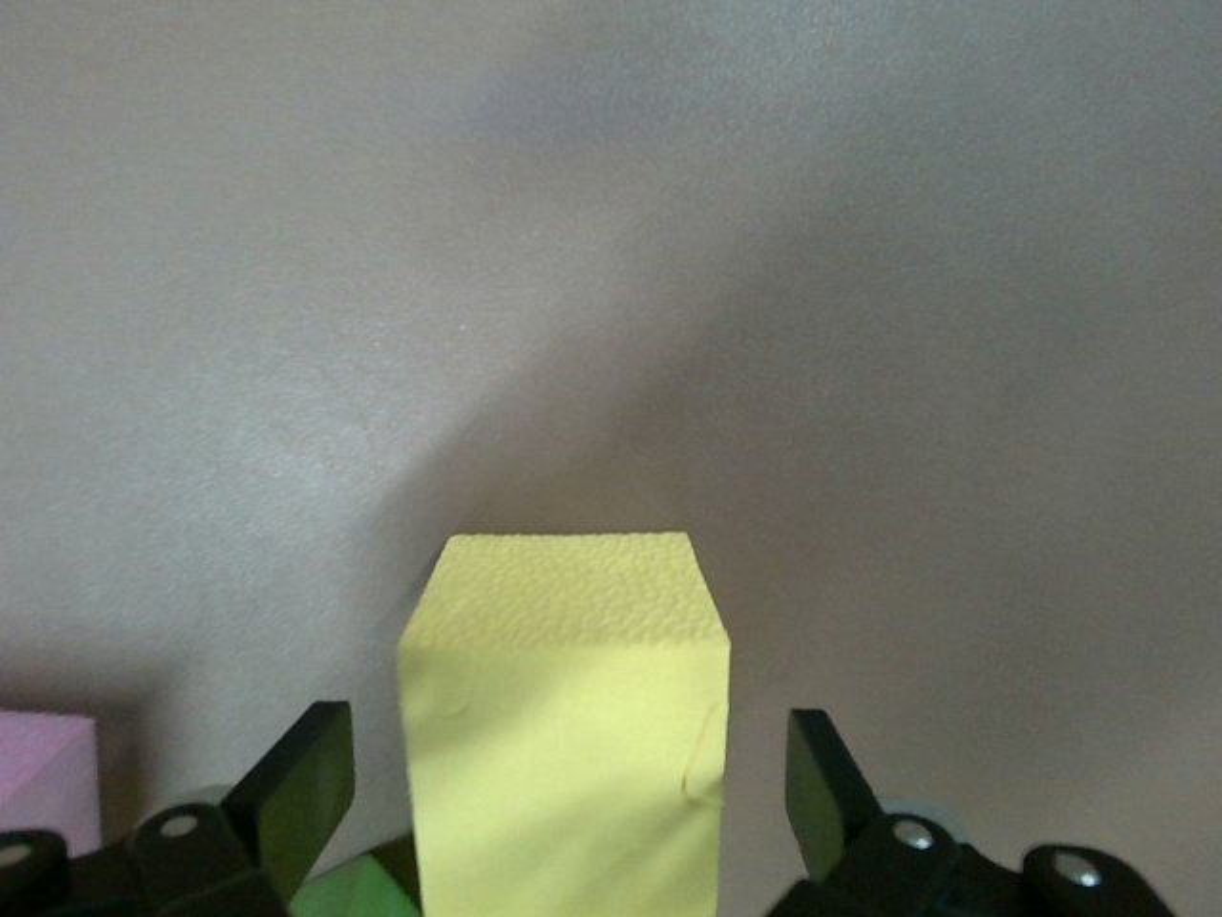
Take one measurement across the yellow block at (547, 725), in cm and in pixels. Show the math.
Real size ≈ 5.9 cm
Endpoints: (405, 725), (724, 725)
Size in the image = 724 − 405 = 319 px
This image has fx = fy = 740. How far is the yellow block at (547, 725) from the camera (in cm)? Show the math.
Depth = focal length × real size ÷ size in the image = 740 × 5.9 ÷ 319 = 13.7 cm
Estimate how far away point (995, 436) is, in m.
0.193
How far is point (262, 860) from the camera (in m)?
0.113
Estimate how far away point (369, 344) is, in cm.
17.6
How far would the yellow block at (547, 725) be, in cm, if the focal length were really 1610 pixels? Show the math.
Depth = focal length × real size ÷ size in the image = 1610 × 5.9 ÷ 319 = 29.8 cm
